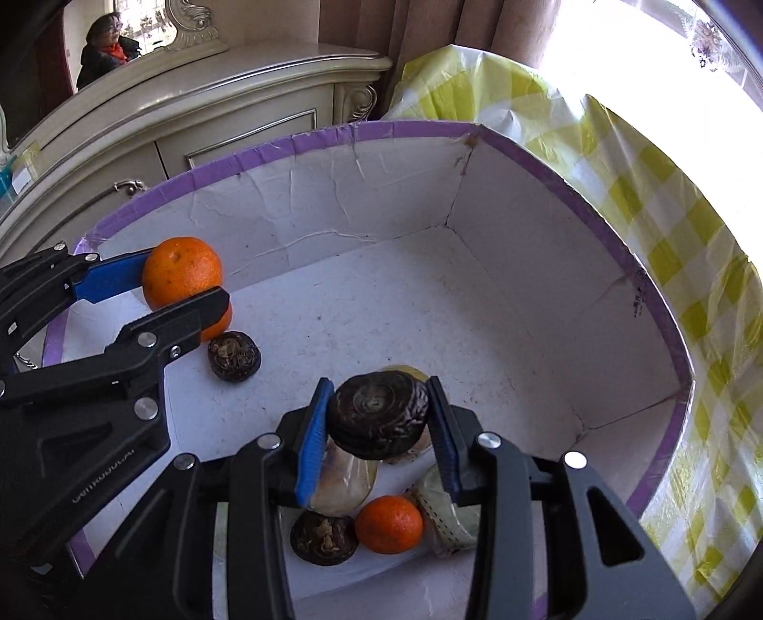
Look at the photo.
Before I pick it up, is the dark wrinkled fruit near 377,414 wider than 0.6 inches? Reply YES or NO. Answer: YES
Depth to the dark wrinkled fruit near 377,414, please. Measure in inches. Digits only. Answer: 3.8
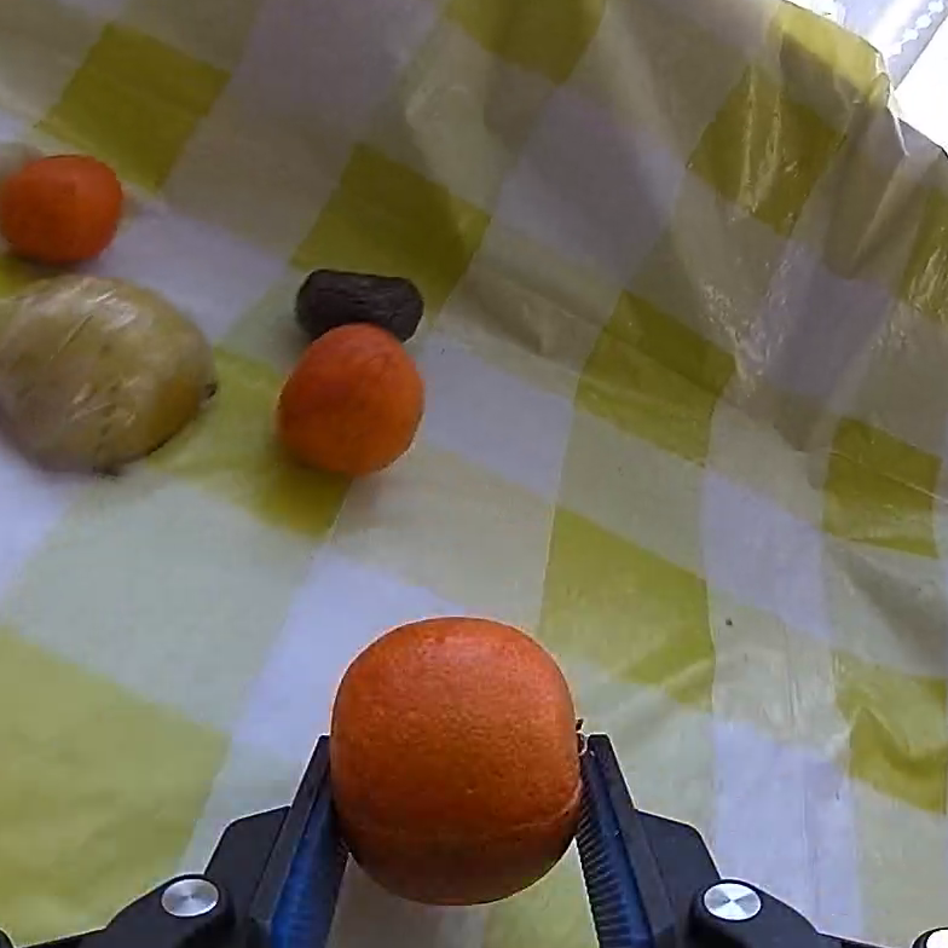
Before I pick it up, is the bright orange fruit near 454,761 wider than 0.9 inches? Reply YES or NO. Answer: YES
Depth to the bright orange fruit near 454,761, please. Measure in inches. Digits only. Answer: 3.7
